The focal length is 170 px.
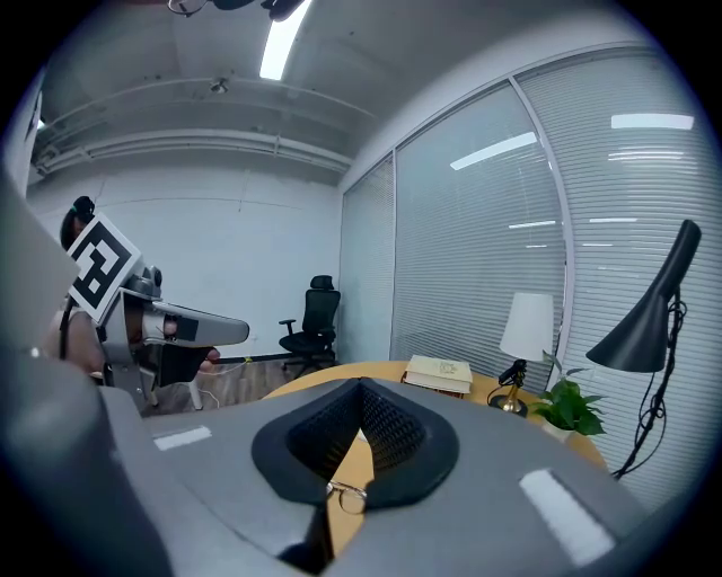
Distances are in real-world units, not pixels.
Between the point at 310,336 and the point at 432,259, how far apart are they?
1.623 meters

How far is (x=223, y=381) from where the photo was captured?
56.94 inches

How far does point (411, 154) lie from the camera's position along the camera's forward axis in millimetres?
1168

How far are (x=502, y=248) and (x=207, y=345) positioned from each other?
1038 millimetres

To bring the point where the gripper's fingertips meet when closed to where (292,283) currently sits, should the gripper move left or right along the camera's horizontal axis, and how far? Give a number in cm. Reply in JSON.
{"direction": "left", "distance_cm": 91.3}

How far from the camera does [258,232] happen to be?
1.952m

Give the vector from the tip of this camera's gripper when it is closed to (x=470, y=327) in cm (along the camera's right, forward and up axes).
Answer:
(60.3, 71.0, -14.0)

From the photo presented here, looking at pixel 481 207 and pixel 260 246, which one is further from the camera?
pixel 260 246

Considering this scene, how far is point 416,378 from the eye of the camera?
535 mm

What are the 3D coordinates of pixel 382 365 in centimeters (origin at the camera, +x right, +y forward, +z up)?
(10.7, 77.9, -35.8)

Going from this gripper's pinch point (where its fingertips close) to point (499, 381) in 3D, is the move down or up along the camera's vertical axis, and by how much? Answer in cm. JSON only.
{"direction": "down", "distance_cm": 22.6}

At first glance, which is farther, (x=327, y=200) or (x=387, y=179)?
(x=327, y=200)

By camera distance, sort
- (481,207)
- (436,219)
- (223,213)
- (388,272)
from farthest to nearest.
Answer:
(223,213)
(388,272)
(436,219)
(481,207)

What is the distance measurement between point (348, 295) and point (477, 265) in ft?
5.093

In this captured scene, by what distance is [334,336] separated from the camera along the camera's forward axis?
6.498 ft

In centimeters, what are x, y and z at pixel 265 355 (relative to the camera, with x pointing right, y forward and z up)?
(-129.6, 205.9, -86.9)

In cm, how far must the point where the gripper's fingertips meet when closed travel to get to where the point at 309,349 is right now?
178.7

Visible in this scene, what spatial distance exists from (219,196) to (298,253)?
133.1cm

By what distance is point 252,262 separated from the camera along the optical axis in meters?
1.937

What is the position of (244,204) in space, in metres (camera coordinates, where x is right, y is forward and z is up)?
(-1.527, 1.824, 1.147)

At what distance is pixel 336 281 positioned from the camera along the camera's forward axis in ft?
8.193

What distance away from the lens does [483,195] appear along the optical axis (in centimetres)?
73.3

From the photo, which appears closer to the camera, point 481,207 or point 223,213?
point 481,207

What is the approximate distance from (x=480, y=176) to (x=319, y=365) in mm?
2325

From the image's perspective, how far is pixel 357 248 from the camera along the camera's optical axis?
6.359 ft

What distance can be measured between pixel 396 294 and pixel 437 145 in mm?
1184

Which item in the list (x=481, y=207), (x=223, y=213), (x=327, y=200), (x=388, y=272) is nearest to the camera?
(x=481, y=207)
